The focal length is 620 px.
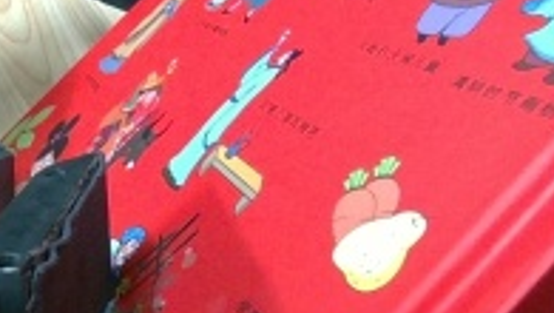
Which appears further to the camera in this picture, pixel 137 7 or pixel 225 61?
pixel 137 7

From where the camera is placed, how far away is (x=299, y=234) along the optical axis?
7.7cm

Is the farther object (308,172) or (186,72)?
(186,72)

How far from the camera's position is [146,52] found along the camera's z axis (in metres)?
0.171

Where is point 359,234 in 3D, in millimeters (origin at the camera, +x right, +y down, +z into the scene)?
(9, 9, 72)

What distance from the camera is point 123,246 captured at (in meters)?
0.100

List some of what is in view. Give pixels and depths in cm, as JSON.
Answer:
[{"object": "book", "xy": [430, 103], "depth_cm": 7.8}]

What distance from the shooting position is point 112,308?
90 millimetres

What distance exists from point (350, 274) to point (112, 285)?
0.040 meters

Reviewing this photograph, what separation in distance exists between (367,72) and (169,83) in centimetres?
7.0

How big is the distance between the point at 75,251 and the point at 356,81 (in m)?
0.046

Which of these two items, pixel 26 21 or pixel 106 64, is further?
pixel 26 21

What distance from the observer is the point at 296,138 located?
90mm

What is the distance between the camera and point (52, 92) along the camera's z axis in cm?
19.7

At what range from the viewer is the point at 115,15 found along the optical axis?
0.876 feet

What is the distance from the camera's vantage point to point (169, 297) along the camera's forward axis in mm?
85

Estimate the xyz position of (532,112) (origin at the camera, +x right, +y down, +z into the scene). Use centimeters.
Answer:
(2.7, -0.5, 6.8)
